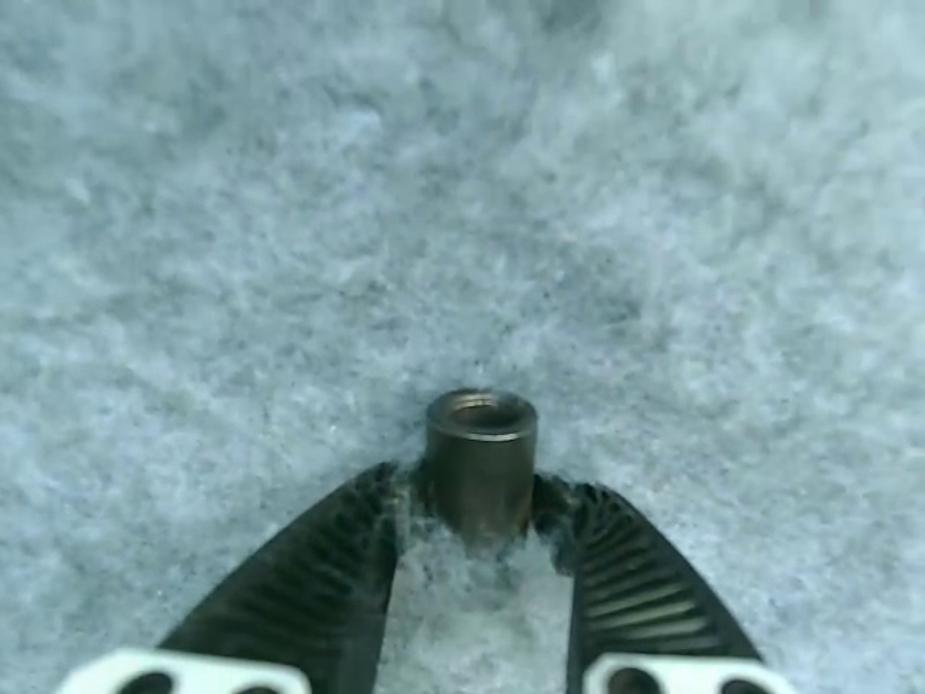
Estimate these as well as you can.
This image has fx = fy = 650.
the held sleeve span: 2.7 cm
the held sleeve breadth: 1.8 cm
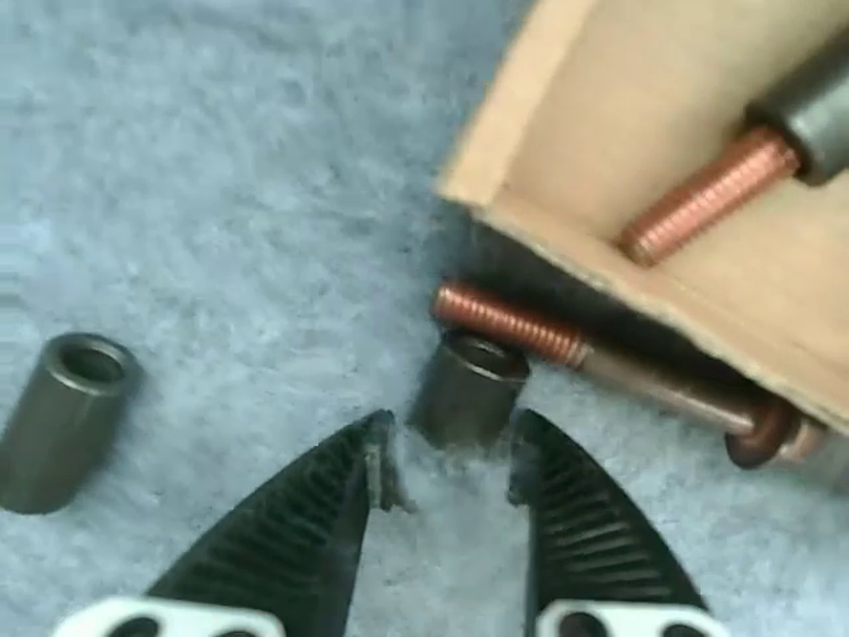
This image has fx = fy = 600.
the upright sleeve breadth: 1.8 cm
